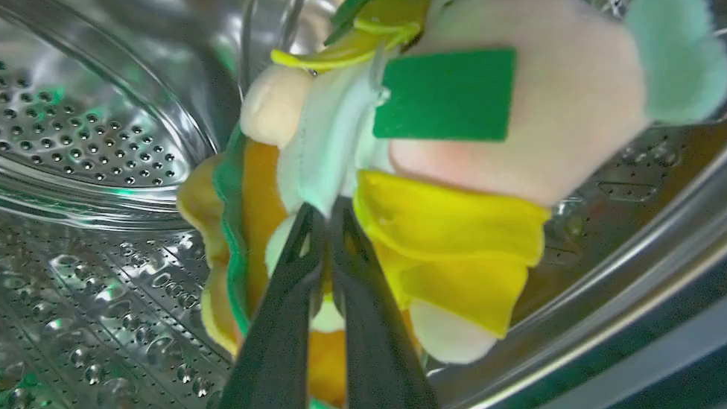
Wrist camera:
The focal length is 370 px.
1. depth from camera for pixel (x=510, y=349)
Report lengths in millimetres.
178
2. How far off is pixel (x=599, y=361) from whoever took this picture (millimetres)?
146
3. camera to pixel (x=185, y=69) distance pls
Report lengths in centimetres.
31.1
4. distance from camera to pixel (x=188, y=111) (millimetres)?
335
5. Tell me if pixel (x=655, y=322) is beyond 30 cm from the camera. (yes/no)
No
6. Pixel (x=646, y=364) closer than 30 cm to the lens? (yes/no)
Yes
